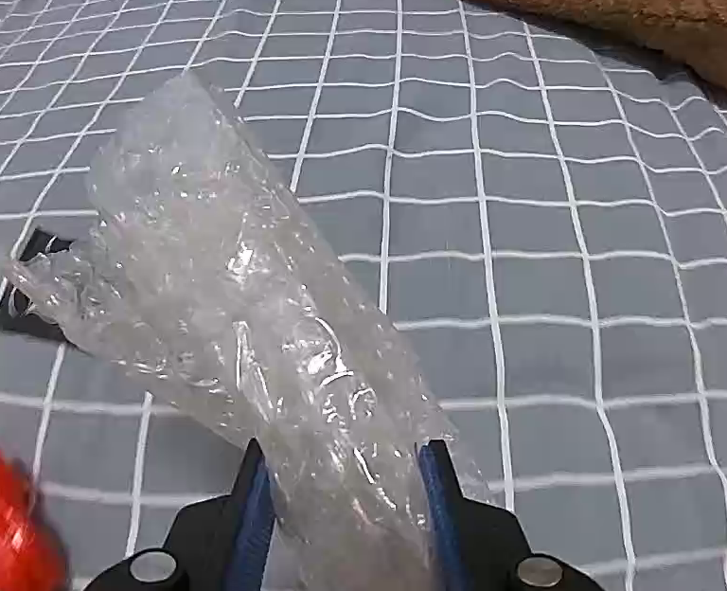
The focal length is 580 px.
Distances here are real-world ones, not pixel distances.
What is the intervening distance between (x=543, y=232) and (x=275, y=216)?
0.201 meters

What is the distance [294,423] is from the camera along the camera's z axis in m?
0.099

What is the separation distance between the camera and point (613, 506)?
0.680ft

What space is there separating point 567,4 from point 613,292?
0.250 meters

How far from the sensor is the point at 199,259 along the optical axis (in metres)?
0.111

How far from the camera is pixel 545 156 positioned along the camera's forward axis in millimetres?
318

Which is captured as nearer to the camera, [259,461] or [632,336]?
[259,461]

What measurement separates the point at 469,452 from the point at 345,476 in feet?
0.448

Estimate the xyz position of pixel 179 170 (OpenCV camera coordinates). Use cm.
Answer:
(-3.9, -2.7, 11.9)

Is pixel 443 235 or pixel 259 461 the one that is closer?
pixel 259 461

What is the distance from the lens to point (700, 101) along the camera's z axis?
355 millimetres

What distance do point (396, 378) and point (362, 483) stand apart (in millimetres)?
20

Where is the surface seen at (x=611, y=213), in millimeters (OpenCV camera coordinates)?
(133, -45, 292)

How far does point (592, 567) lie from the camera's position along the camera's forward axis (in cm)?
19.4

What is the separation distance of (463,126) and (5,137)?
312 mm

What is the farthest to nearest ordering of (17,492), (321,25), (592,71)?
(321,25) > (592,71) > (17,492)

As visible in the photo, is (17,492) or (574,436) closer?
(17,492)

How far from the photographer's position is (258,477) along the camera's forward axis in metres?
0.094

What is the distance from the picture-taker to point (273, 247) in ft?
0.364

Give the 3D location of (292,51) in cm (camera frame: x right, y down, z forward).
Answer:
(-5.0, -17.5, 39.1)

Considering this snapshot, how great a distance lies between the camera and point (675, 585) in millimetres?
187

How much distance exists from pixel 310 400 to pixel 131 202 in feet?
0.196

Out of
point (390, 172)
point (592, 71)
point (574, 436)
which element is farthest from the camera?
point (592, 71)
